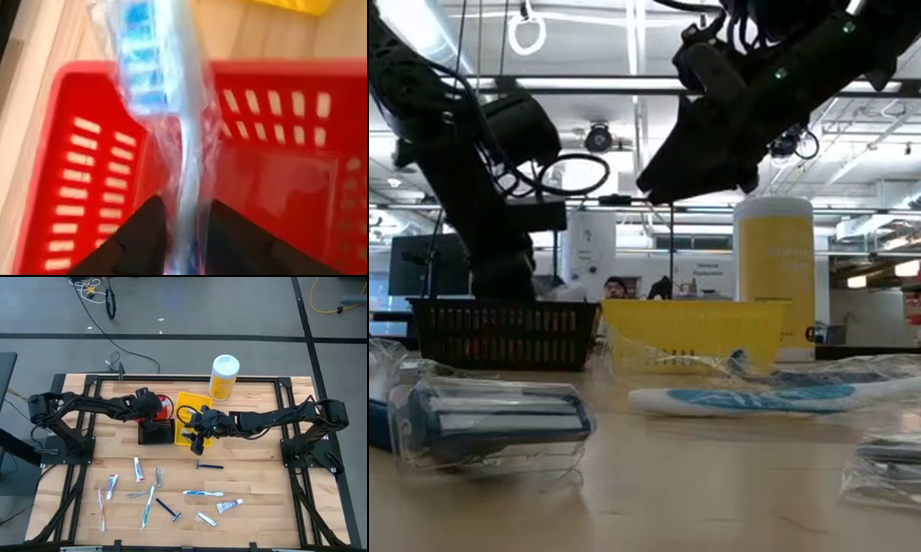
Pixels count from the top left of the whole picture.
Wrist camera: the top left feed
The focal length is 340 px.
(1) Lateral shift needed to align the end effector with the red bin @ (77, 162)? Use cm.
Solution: 4.0 centimetres to the left
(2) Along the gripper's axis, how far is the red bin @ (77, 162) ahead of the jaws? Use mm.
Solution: 29 millimetres
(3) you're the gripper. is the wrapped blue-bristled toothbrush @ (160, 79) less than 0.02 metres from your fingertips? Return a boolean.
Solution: false
